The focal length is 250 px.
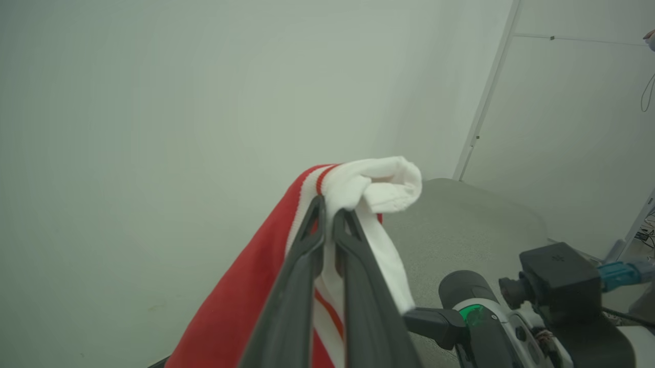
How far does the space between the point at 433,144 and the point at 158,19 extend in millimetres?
1193

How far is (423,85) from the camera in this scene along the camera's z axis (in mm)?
927

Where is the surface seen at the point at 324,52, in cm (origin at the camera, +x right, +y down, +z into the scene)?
(-1.7, -31.6, 54.1)

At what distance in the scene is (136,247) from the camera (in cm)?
41.6

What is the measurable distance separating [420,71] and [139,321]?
3.520 ft

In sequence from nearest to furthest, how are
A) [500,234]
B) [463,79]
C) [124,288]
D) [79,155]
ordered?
[79,155] < [124,288] < [500,234] < [463,79]

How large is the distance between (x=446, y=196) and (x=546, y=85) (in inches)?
35.25

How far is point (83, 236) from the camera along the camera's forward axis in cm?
35.1

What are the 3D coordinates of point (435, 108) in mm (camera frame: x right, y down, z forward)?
(462, -387, 1092)

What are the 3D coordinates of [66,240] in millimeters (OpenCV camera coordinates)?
(-394, 69, 336)

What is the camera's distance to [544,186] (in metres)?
1.46

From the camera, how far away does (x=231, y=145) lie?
0.47 metres

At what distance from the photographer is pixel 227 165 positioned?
1.595ft

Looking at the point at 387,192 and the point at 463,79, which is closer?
the point at 387,192

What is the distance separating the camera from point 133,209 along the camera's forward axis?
390 mm

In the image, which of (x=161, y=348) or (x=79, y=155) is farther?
(x=161, y=348)

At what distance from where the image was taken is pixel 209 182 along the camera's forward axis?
0.47 m

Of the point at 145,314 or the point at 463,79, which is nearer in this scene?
the point at 145,314

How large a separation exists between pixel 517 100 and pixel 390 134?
100.9cm

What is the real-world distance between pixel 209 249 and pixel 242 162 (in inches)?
8.13

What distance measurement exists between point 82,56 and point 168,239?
12.16 inches

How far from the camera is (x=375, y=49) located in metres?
0.65

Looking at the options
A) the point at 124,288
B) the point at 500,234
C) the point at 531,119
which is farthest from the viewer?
the point at 531,119
